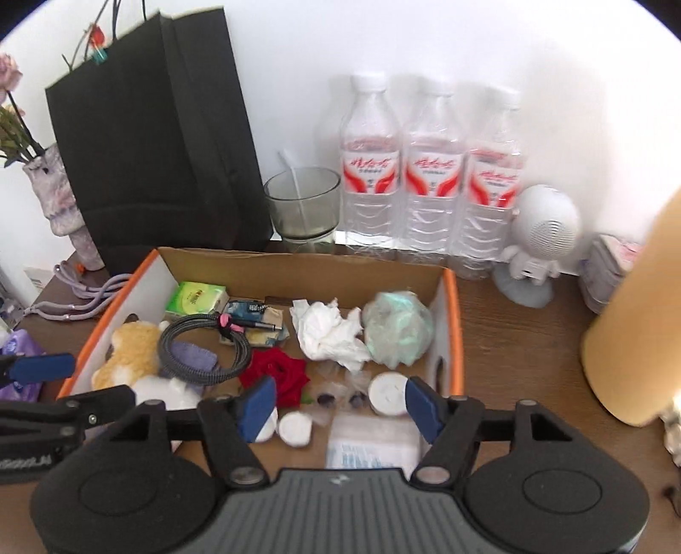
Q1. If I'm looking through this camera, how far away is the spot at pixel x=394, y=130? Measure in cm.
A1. Depth: 26.7 cm.

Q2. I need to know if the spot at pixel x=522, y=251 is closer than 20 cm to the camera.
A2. no

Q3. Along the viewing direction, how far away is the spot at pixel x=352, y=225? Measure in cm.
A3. The spot at pixel x=352, y=225 sits about 34.4 cm away.

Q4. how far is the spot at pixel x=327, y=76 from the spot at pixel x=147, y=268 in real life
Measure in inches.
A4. About 11.5 in, straight-line.

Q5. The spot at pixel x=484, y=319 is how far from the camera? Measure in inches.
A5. Approximately 12.8 in.

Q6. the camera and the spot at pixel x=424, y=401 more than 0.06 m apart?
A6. yes

